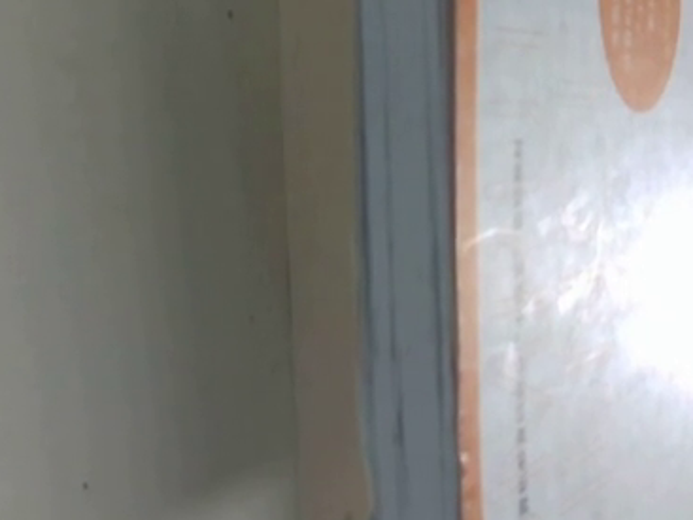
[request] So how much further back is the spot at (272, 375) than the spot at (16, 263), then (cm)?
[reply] 6.1
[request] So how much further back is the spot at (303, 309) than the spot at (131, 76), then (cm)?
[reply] 4.0
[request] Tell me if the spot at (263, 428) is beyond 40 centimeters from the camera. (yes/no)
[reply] no
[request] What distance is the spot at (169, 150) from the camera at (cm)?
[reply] 25.4
